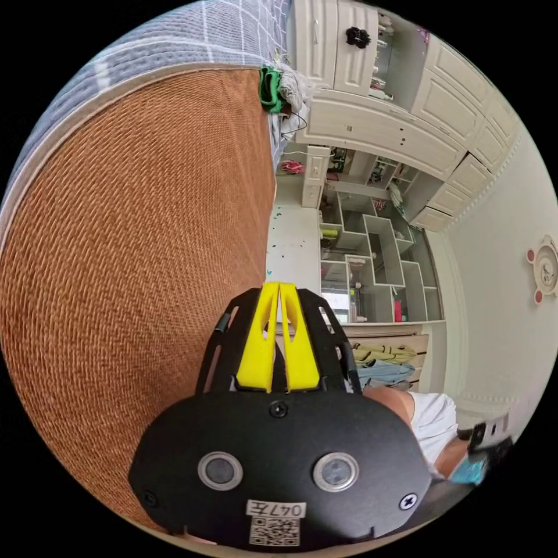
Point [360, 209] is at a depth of 314 cm.
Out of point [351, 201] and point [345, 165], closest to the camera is point [345, 165].
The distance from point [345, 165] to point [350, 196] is 62 cm.
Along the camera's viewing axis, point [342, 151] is 208 cm out.
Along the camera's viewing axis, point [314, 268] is 225 cm out.
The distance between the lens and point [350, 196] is 286 cm.
